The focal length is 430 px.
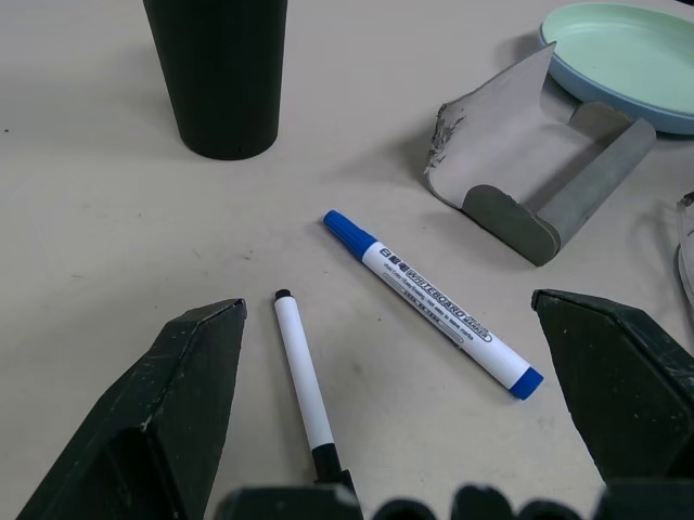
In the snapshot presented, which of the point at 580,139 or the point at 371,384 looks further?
the point at 580,139

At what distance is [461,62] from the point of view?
1.038ft

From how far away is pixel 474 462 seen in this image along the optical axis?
14.2 centimetres

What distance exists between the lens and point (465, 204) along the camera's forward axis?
212mm

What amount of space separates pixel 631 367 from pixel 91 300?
16.8 centimetres

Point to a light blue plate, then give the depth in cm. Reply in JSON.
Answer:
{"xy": [608, 99], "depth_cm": 28.1}

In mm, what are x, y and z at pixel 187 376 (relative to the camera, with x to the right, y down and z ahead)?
(-26, 18, 68)

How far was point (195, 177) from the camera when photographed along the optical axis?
0.207m

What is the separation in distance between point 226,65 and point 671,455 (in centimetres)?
19.1

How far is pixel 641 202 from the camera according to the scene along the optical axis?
24.1 cm

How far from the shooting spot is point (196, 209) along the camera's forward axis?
19.5cm

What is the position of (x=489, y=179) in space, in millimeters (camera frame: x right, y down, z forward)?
(78, -45, 234)

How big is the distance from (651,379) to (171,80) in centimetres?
20.4

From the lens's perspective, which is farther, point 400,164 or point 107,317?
point 400,164

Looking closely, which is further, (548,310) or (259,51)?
(259,51)

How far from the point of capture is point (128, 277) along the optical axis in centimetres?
16.8

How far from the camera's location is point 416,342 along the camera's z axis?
169 mm

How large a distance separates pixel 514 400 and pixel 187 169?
0.179 m
